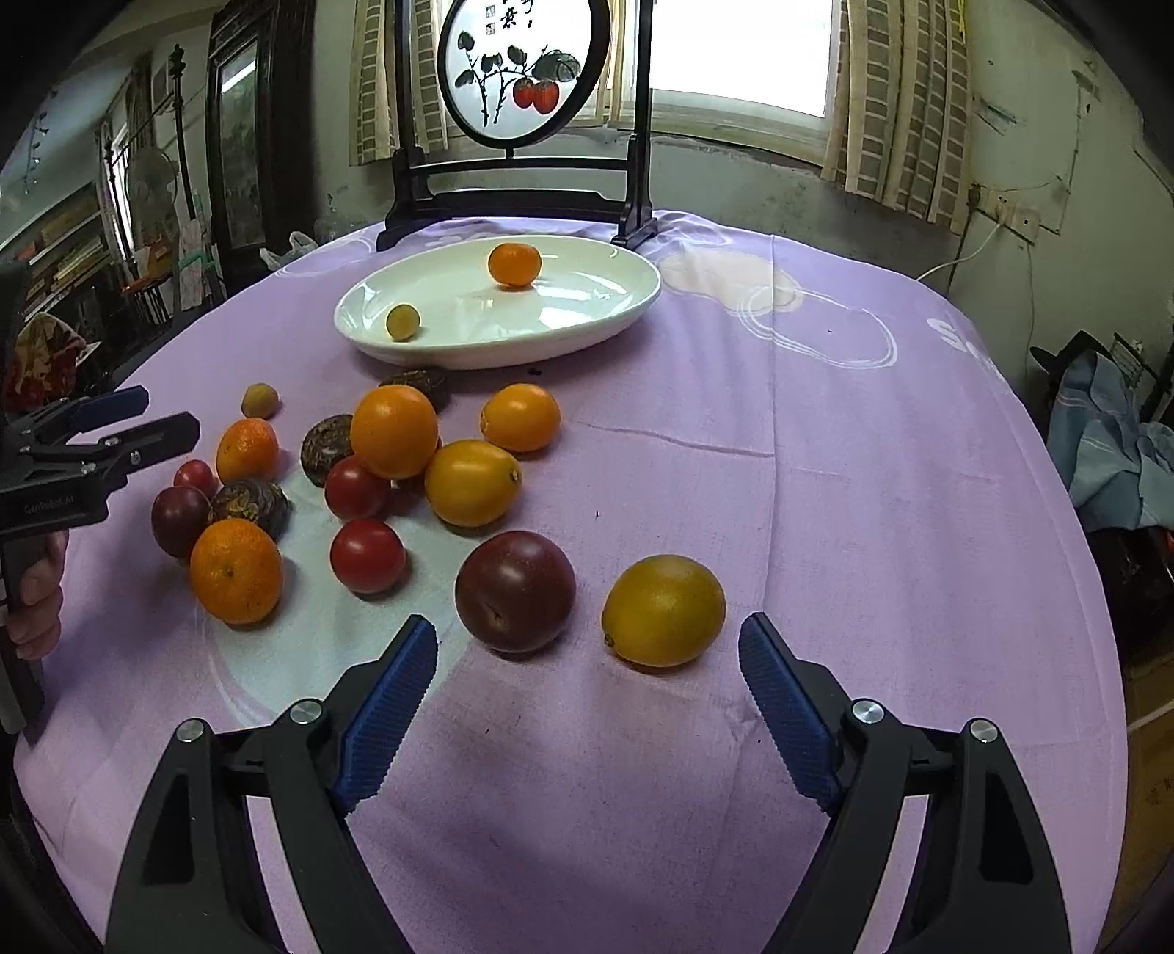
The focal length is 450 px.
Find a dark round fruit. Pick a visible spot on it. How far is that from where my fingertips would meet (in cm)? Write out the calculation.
Where the fingertips would meet: pixel (592, 624), depth ≈ 12.9 cm
Dark round fruit: pixel (515, 584), depth ≈ 13.8 cm
Forward = object depth − fingertip depth = 13.8 − 12.9 = 0.9 cm
Right of the fingertips ≈ -2.4 cm
Down from the fingertips ≈ -1.0 cm
Distance = √(forward² + right² + down²) = √(0.9² + (-2.4)² + (-1.0)²) = 2.8 cm
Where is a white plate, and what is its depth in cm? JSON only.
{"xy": [593, 286], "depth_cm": 35.8}
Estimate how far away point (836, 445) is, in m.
0.232
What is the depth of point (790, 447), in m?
0.231
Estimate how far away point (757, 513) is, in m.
0.200
